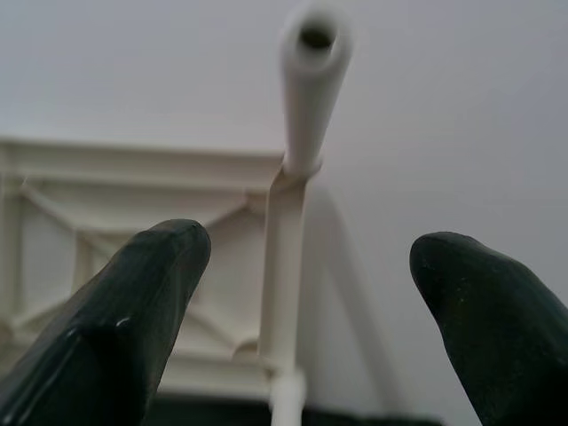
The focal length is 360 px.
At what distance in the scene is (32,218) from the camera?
51.0 cm

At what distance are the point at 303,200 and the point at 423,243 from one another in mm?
378

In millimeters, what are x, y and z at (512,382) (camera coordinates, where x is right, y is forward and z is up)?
(41, 63, -31)

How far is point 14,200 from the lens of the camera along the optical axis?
1.666ft

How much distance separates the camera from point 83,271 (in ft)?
1.621

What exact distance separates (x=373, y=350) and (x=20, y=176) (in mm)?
567

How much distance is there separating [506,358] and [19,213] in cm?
60.4

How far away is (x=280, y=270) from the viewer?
0.480 meters

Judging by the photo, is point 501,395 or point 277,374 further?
point 277,374

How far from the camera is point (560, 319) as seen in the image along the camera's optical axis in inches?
2.37

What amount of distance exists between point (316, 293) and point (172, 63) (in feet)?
1.277

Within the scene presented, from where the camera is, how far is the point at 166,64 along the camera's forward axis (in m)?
0.508

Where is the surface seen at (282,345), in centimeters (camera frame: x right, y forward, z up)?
(0.1, 47.1, -18.2)

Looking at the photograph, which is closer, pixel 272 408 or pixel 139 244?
pixel 139 244

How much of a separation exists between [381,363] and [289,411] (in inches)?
7.37

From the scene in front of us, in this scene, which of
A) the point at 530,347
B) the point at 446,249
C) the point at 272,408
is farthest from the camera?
the point at 272,408

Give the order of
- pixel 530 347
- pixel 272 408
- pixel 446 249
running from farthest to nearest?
pixel 272 408
pixel 446 249
pixel 530 347

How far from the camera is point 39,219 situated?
50.9cm

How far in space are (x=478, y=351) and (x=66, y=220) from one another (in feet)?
1.795

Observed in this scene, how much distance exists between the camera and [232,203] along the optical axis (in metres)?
0.488

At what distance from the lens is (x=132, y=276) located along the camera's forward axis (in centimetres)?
6.4

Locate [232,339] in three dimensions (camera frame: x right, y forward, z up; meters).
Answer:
(-0.065, 0.475, -0.175)

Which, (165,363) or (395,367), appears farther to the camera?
(395,367)
